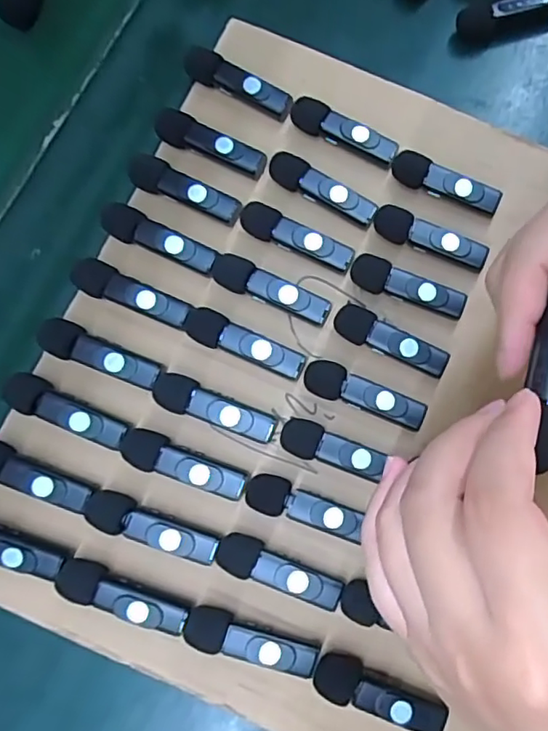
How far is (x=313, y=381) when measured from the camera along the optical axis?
0.993ft

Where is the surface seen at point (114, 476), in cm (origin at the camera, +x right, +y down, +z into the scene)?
(-7.7, 5.6, 32.3)

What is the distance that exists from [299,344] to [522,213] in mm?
153

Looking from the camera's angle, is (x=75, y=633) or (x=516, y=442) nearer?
(x=516, y=442)

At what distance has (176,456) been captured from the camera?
30.5 centimetres

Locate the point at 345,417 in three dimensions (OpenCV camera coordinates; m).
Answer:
(0.042, 0.027, 0.308)

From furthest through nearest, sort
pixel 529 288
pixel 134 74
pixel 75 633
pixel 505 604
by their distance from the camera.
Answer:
pixel 134 74
pixel 75 633
pixel 529 288
pixel 505 604

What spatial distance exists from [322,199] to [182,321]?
10.1cm

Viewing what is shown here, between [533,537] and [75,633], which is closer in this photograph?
[533,537]

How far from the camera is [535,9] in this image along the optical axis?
0.32 m

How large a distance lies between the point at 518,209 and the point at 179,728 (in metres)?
0.33

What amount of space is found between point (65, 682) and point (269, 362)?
0.604 ft

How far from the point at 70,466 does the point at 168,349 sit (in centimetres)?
7.7

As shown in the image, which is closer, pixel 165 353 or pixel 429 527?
pixel 429 527

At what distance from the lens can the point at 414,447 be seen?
296 millimetres

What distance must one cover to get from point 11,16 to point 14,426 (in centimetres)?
26.0

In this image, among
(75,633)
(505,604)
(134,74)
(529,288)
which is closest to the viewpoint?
(505,604)

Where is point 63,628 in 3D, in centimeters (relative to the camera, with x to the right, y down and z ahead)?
(-9.7, 12.8, 31.5)

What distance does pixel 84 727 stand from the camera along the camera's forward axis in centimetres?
31.0

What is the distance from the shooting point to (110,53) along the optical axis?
377 mm

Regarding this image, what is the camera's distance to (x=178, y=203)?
13.07 inches

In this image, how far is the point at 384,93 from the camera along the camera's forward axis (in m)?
0.33

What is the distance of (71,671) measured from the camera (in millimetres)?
312
